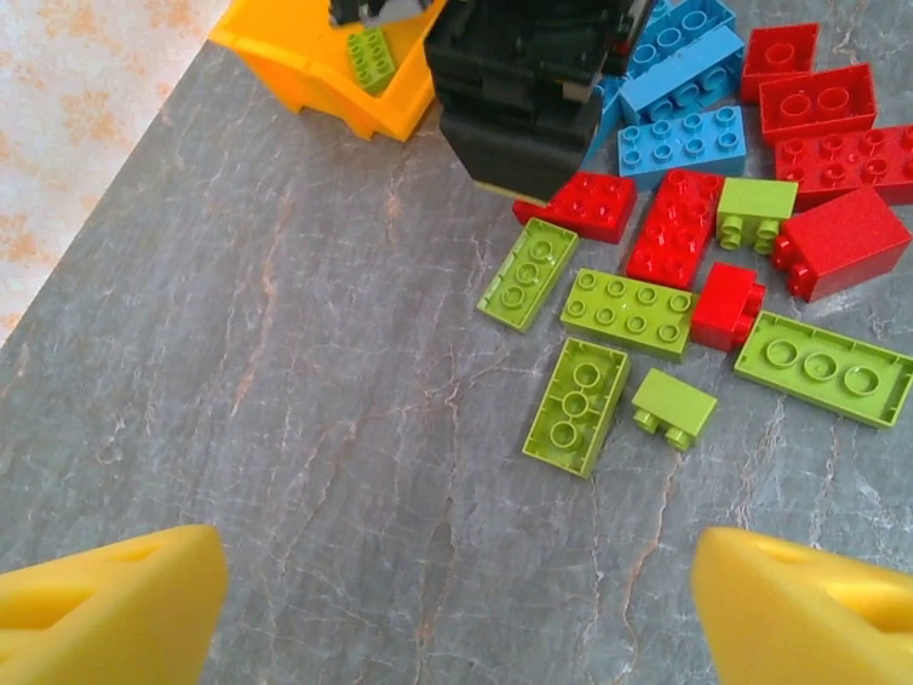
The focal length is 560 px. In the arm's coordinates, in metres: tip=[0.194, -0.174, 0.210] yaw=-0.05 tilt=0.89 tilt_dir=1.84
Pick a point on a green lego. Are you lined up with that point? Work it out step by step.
Green lego: pixel (848, 377)
Spot straight below the gripper: (618, 560)
Offset right in the picture ≈ 0.108 m
Offset up in the picture ≈ 0.074 m
Picture right, in the arm's axes = (cos(yaw), sin(yaw)) = (cos(-0.05), sin(-0.05)) = (0.999, -0.050)
Picture up, in the arm's axes = (-sin(yaw), cos(yaw)) = (0.050, 0.999)
Move = offset right × picture right + offset up × picture up = 0.108 × (0.999, -0.050) + 0.074 × (0.050, 0.999) = (0.112, 0.069) m
Goal = tip + move = (0.194, -0.174) + (0.112, 0.069) = (0.306, -0.105) m
Length of the move = √(0.112² + 0.069²) = 0.132 m
Lined up (within 0.02 m)? 0.132 ≥ 0.02, so no
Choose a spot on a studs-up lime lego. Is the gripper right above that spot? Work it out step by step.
Studs-up lime lego: pixel (632, 313)
Spot straight below the gripper: (618, 560)
Offset right in the picture ≈ 0.022 m
Offset up in the picture ≈ 0.116 m
Picture right, in the arm's axes = (cos(yaw), sin(yaw)) = (cos(-0.05), sin(-0.05)) = (0.999, -0.050)
Picture up, in the arm's axes = (-sin(yaw), cos(yaw)) = (0.050, 0.999)
Move = offset right × picture right + offset up × picture up = 0.022 × (0.999, -0.050) + 0.116 × (0.050, 0.999) = (0.028, 0.115) m
Goal = tip + move = (0.194, -0.174) + (0.028, 0.115) = (0.222, -0.059) m
Length of the move = √(0.028² + 0.115²) = 0.118 m
Lined up (within 0.02 m)? 0.118 ≥ 0.02, so no
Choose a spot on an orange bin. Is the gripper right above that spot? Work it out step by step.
Orange bin: pixel (280, 57)
Spot straight below the gripper: (618, 560)
Offset right in the picture ≈ -0.175 m
Offset up in the picture ≈ 0.318 m
Picture right, in the arm's axes = (cos(yaw), sin(yaw)) = (cos(-0.05), sin(-0.05)) = (0.999, -0.050)
Picture up, in the arm's axes = (-sin(yaw), cos(yaw)) = (0.050, 0.999)
Move = offset right × picture right + offset up × picture up = -0.175 × (0.999, -0.050) + 0.318 × (0.050, 0.999) = (-0.159, 0.326) m
Goal = tip + move = (0.194, -0.174) + (-0.159, 0.326) = (0.035, 0.152) m
Length of the move = √((-0.159)² + 0.326²) = 0.363 m
Lined up (within 0.02 m)? 0.363 ≥ 0.02, so no
